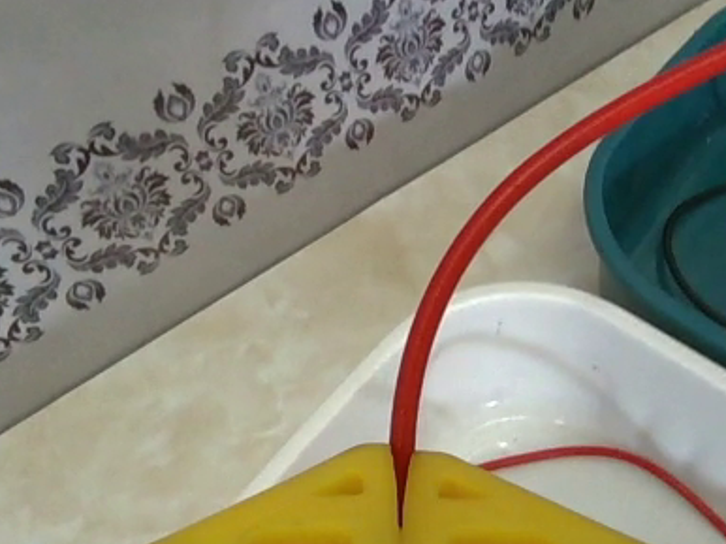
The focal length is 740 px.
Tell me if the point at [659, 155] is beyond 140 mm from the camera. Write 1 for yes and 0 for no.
1

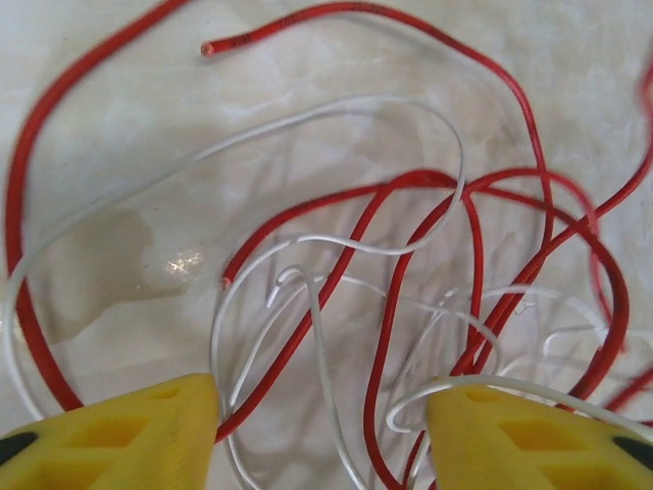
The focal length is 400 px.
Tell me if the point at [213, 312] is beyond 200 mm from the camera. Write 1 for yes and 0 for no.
0

